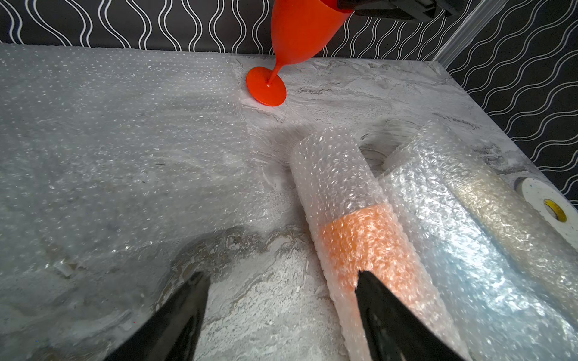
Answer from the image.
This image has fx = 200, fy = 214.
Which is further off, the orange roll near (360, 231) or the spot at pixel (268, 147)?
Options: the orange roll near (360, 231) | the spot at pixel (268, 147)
the spot at pixel (268, 147)
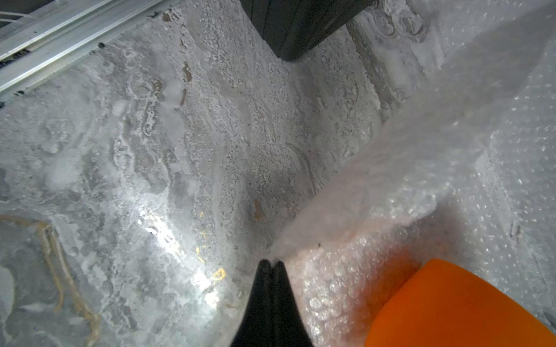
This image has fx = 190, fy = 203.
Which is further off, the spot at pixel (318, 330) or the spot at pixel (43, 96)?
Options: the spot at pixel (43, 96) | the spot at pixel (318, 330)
the spot at pixel (318, 330)
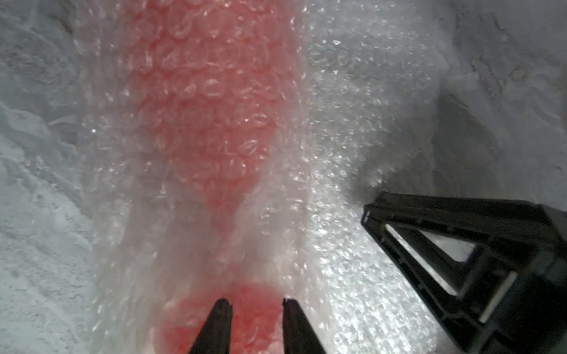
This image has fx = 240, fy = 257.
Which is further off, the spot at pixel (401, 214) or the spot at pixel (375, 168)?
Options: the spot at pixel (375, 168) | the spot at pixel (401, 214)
the spot at pixel (375, 168)
